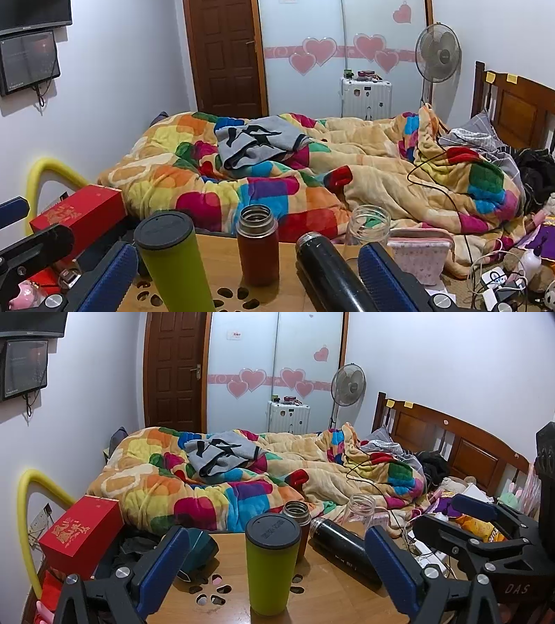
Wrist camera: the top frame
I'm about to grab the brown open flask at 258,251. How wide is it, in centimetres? 5.8
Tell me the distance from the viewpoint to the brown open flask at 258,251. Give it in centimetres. 36.3
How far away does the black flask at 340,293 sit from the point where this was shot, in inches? 12.0
